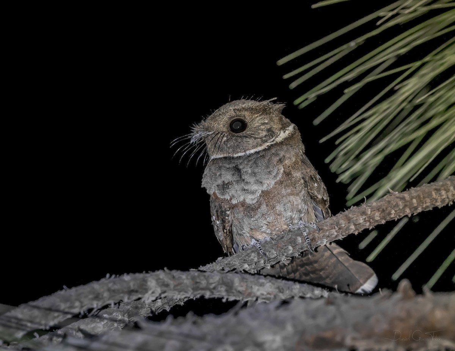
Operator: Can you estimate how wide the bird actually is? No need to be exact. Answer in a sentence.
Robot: Width-wise, the bird comes in at 83 millimeters.
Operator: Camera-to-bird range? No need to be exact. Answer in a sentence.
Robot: Looking through the camera, the bird is about 317 millimeters away.
